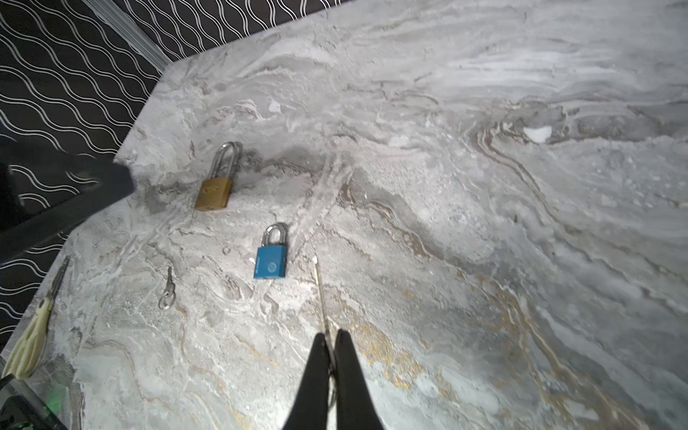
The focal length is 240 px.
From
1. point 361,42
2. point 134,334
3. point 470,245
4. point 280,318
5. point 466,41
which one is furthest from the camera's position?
point 361,42

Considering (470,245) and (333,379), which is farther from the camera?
(470,245)

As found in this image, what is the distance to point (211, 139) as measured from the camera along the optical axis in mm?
447

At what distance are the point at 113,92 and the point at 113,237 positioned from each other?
16.48 inches

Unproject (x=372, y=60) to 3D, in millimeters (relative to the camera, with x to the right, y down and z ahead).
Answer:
(61, -207, 358)

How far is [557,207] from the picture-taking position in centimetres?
20.0

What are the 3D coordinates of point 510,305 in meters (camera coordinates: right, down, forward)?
(0.139, 0.070, 0.187)

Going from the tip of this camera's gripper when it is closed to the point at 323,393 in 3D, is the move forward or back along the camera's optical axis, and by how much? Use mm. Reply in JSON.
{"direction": "back", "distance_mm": 30}

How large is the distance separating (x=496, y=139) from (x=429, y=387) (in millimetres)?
221

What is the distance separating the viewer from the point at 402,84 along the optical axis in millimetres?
317

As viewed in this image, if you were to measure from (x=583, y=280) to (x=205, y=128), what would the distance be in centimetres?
55.7

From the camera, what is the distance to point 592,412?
0.151m

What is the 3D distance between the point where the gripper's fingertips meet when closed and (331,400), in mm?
143

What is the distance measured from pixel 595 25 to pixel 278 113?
1.274ft

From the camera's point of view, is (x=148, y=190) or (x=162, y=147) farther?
(x=162, y=147)

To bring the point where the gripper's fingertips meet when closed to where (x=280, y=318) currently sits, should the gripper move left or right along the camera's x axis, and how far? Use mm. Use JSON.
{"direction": "left", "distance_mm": 54}

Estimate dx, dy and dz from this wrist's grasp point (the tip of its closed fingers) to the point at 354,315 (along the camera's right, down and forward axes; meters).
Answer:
(0.023, 0.045, 0.135)

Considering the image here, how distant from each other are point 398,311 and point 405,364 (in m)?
0.038

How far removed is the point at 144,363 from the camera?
0.306 metres

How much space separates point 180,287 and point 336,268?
23.1 centimetres

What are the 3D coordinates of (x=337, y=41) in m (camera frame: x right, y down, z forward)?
(0.010, -0.268, 0.410)

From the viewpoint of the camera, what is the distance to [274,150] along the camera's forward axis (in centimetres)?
36.6

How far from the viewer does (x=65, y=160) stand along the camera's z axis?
0.111 metres

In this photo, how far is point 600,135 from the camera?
207 millimetres

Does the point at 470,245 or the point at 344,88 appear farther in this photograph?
the point at 344,88

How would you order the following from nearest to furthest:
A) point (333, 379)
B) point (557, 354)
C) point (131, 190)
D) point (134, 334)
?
1. point (333, 379)
2. point (131, 190)
3. point (557, 354)
4. point (134, 334)

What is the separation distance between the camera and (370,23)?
39.4 cm
